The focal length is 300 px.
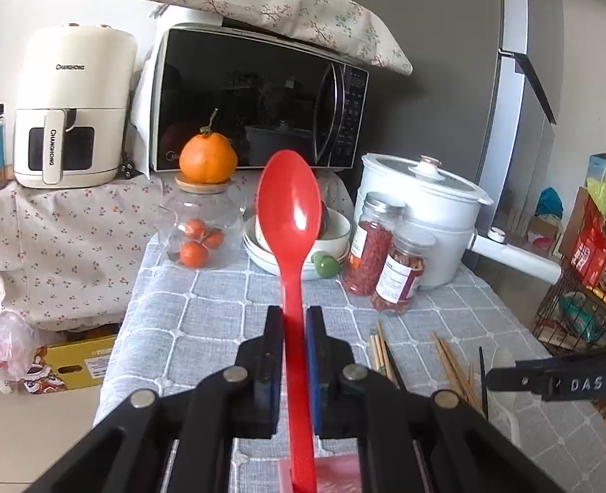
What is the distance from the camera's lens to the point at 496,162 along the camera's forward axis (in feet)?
1.807

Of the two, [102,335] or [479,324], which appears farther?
[102,335]

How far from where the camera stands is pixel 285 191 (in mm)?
175

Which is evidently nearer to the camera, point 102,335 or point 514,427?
point 514,427

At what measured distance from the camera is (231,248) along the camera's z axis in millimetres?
483

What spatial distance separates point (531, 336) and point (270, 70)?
0.642m

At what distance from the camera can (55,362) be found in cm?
39.7

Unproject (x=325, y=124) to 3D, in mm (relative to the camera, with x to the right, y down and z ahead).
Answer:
(48, -254, 587)

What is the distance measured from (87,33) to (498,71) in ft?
2.681

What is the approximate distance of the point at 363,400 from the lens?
0.071 m

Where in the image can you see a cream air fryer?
(74, 105)

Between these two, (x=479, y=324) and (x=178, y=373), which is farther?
(x=479, y=324)

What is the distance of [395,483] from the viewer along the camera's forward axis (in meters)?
0.043

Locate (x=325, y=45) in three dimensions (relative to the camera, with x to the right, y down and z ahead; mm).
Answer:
(45, -382, 476)

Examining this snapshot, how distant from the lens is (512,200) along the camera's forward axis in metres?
0.668

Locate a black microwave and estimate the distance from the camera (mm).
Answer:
(258, 100), 483 mm

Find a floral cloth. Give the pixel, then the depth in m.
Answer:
(273,3), 0.379 m

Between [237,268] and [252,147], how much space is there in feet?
0.761

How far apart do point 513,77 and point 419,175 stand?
1.241ft

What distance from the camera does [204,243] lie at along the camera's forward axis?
1.519ft
